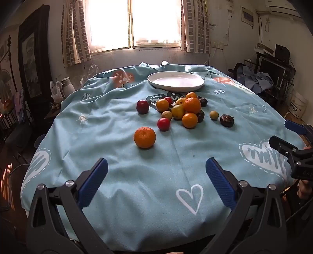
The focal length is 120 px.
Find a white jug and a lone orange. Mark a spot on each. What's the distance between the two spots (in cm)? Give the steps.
White jug: pixel (66, 86), depth ≈ 80.7 cm
Lone orange: pixel (145, 137), depth ≈ 23.1 cm
Difference across the image ≈ 85.3 cm
Depth difference = 80.7 - 23.1 = 57.6 cm
Distance = √(difference across the image² + depth difference²) = √(85.3² + 57.6²) = 102.9 cm
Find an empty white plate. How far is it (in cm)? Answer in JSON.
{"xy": [175, 80], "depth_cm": 55.5}
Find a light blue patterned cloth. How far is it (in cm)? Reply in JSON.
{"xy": [121, 175], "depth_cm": 19.0}
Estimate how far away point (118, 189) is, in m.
0.164
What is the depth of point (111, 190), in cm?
16.4
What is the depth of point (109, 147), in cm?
24.5
